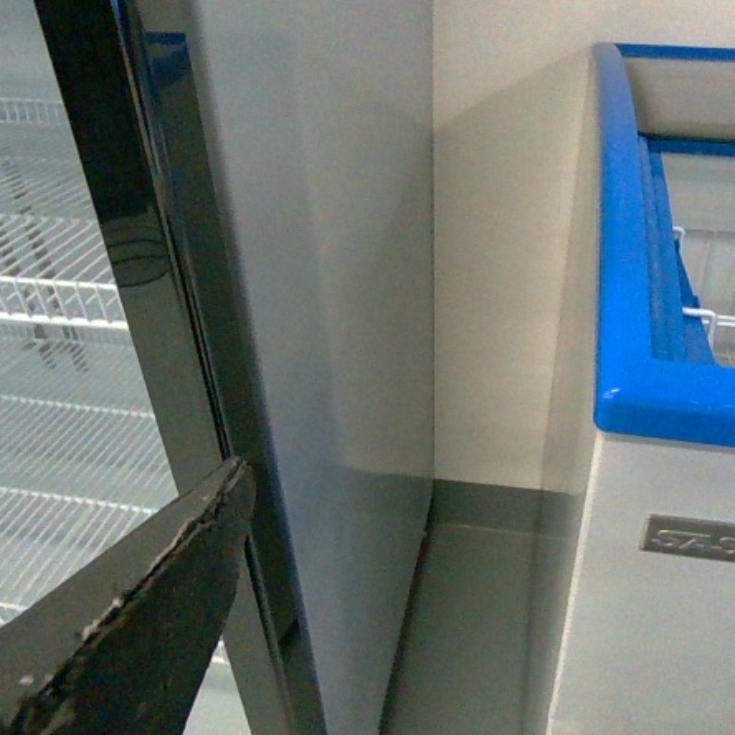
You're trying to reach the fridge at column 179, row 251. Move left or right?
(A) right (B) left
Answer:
(B)
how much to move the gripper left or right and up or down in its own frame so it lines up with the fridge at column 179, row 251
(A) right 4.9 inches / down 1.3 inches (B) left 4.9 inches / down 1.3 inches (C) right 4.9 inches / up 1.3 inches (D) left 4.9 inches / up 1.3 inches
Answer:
(B)
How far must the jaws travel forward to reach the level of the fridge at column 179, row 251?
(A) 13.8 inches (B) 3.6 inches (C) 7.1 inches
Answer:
(C)
